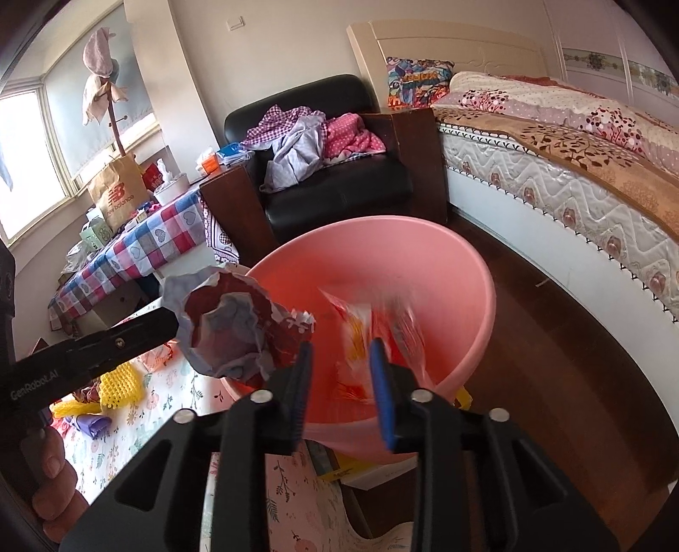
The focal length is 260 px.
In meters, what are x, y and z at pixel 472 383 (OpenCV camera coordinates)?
(0.338, 0.263, 0.571)

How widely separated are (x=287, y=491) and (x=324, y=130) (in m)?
1.123

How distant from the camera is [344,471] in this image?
0.296 metres

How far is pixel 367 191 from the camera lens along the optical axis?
917 mm

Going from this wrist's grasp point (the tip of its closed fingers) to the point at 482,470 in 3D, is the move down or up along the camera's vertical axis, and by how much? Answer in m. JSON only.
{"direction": "down", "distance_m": 0.018}

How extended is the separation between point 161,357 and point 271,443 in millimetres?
252

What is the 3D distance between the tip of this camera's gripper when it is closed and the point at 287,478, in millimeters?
175

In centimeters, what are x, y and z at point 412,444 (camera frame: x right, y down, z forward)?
(2.1, 4.8, 6.4)

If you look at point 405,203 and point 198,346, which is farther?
point 405,203

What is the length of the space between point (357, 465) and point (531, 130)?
36.00 inches

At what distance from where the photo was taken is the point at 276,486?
17.3 cm

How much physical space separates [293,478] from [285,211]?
32.88 inches

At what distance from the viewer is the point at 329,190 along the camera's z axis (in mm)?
908

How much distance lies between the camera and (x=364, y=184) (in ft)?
3.004

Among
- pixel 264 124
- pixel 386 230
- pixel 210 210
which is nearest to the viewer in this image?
pixel 386 230

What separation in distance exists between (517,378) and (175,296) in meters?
0.727

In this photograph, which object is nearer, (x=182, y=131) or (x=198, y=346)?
(x=198, y=346)

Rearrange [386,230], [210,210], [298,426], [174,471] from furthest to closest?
[210,210]
[386,230]
[298,426]
[174,471]

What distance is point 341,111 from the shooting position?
1.164 metres

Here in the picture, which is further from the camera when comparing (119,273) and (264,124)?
(264,124)

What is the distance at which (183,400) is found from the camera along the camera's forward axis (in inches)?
7.81

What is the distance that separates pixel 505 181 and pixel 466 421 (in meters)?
0.850

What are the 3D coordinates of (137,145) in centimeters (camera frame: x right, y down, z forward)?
(-129.7, -85.9, 111.4)

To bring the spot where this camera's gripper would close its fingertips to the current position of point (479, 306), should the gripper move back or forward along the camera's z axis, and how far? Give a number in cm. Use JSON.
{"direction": "forward", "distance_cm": 3.2}

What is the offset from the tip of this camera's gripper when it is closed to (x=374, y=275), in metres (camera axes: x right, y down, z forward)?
(0.038, -0.042, 0.176)

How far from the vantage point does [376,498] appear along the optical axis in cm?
40.0

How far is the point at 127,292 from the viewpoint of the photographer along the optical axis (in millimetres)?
1255
